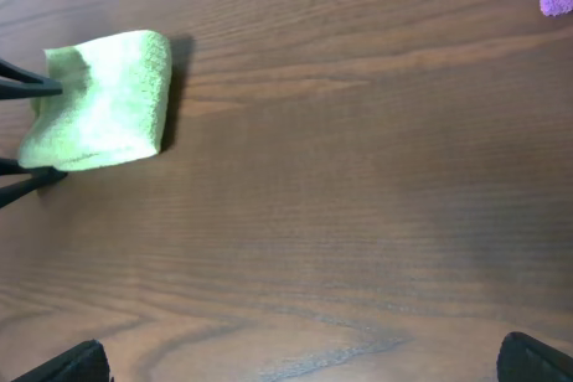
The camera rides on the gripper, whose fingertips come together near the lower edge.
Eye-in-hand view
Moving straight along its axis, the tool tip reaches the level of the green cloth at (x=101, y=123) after 287 millimetres.
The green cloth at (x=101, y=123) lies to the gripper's left.
